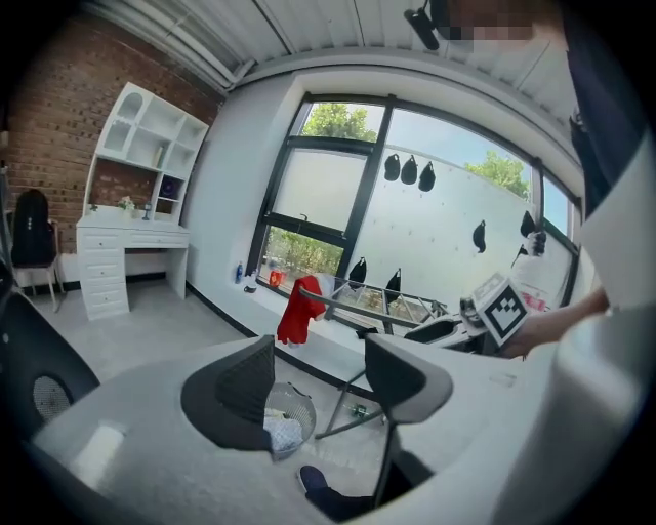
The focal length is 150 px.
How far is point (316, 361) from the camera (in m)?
1.051
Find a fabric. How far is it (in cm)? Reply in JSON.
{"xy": [301, 309], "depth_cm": 66.7}
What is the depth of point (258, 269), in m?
1.590
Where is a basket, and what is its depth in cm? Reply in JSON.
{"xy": [283, 398], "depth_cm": 63.4}
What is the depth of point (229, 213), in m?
1.268
